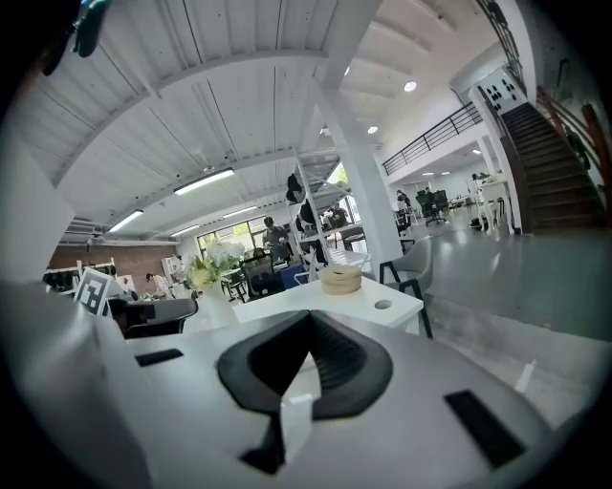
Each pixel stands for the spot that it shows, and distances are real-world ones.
How much is the distance from the spot at (272, 156) to the spot at (310, 231)? roughly 1.70 metres
What's the camera depth reading for the spot at (306, 201)? roughly 1.39 metres
how far the spot at (279, 149) from the spot at (306, 201) roughly 1.94 metres
Please report the distance between the lens and the spot at (374, 301). roughly 0.47 metres
In this picture, how far from the camera is the spot at (254, 136)? roughly 1.96 metres
